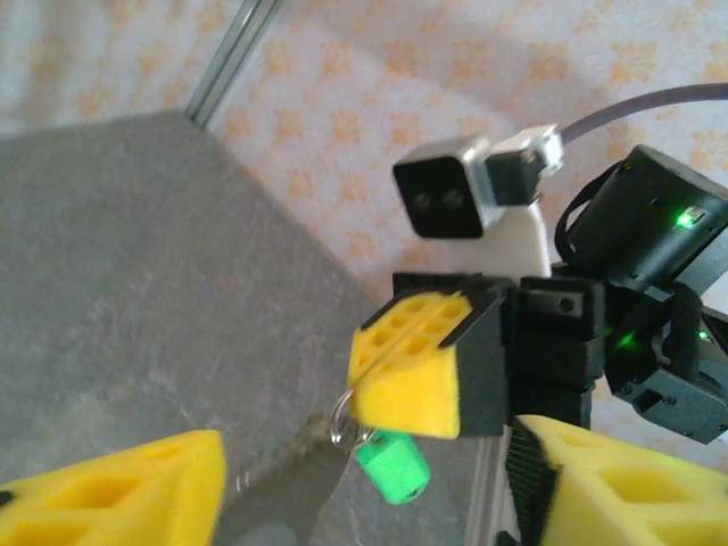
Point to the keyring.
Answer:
(339, 420)

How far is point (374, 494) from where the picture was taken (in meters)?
0.496

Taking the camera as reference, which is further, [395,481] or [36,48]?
[36,48]

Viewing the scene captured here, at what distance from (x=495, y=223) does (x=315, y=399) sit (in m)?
0.388

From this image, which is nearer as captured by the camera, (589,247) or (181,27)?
(589,247)

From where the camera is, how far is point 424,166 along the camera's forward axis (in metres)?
0.200

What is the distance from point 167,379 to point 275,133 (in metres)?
0.452

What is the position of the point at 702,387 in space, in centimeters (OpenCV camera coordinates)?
(18.3, 6.0, 23.6)

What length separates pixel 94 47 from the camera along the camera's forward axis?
0.488 meters

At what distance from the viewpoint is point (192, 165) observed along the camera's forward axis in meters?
0.651

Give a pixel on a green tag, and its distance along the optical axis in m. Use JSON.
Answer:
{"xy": [393, 466], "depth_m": 0.177}

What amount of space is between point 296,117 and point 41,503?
2.318 feet

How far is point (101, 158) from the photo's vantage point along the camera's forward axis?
546 millimetres

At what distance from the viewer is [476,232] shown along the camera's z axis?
0.204 metres

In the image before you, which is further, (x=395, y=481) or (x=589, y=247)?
(x=589, y=247)

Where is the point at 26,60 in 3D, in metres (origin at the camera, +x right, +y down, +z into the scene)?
(-0.326, -0.210, 0.436)

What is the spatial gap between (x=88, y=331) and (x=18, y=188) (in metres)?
0.176

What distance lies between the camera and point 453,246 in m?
0.228

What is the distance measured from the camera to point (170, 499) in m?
0.069
